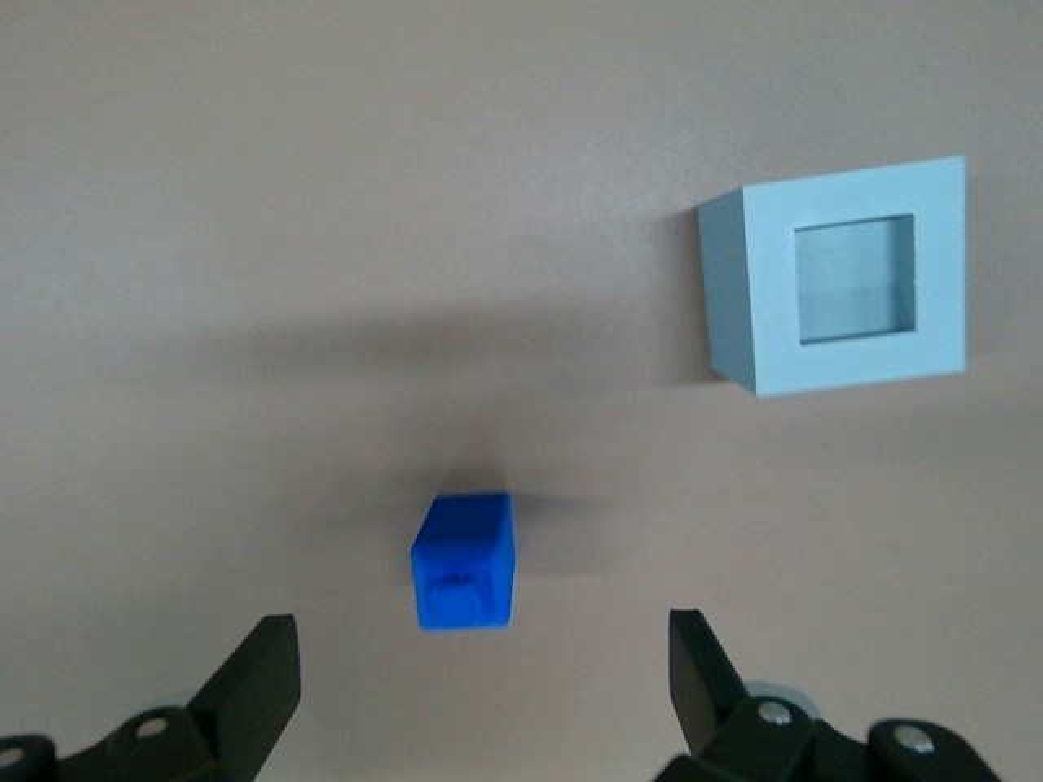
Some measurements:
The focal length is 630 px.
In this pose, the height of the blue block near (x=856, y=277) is 8 cm.
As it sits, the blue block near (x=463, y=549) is 8 cm tall.
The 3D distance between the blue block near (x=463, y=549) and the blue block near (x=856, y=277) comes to 22 cm.
